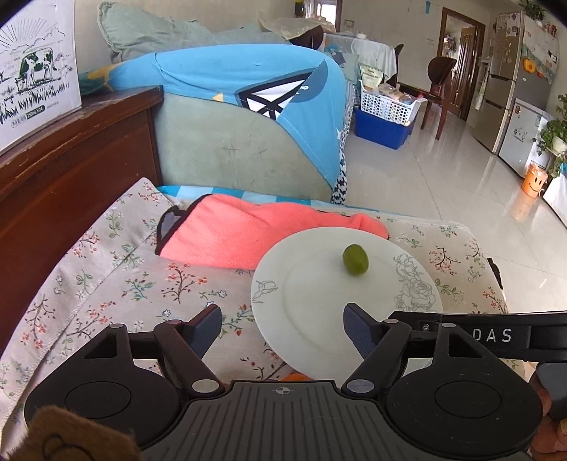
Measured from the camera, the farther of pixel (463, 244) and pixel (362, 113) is pixel (362, 113).
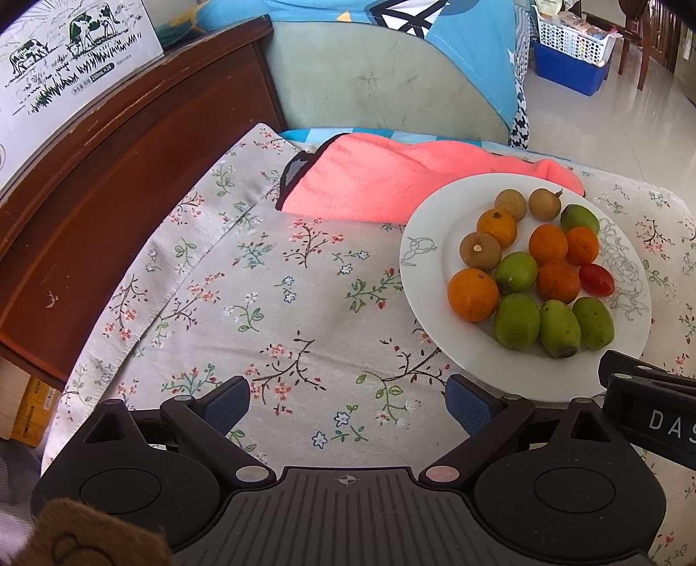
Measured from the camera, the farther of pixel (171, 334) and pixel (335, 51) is pixel (335, 51).
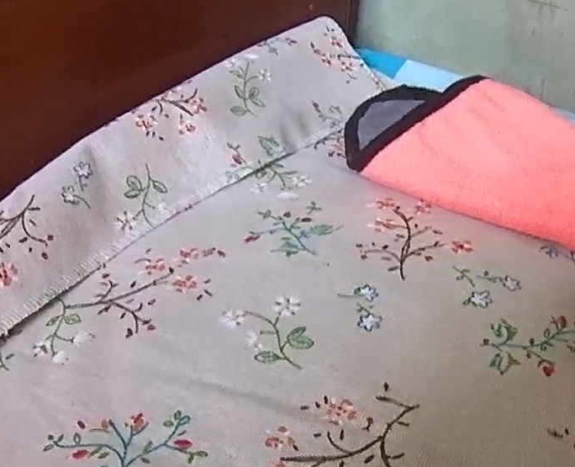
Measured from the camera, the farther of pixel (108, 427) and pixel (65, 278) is pixel (65, 278).
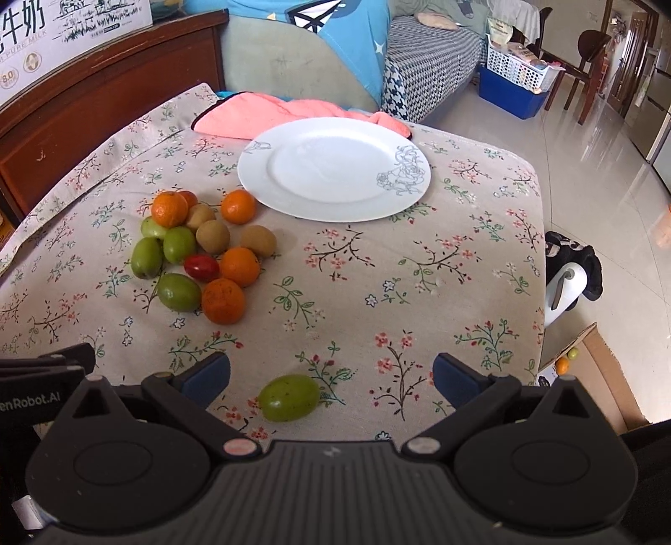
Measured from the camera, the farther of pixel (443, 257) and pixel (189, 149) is pixel (189, 149).
